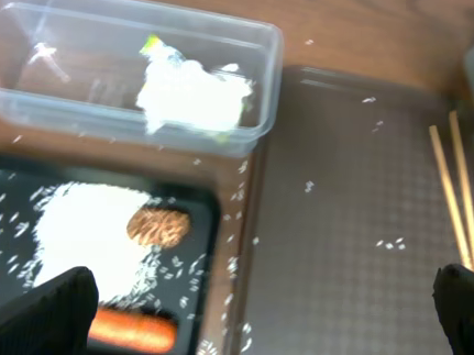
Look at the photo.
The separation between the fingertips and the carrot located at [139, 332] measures two hundred ninety-three millimetres.
